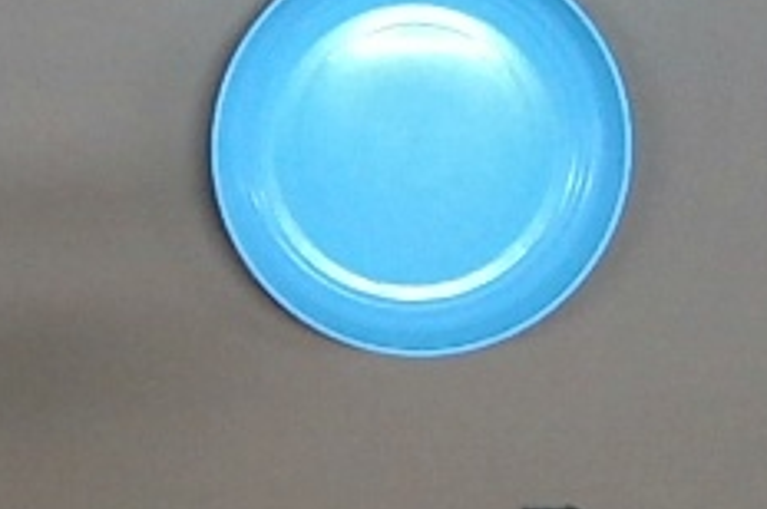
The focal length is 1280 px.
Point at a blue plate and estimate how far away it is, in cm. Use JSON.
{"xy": [424, 123], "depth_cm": 62.4}
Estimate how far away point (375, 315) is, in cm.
61.8
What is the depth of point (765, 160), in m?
0.630
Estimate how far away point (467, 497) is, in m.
0.635
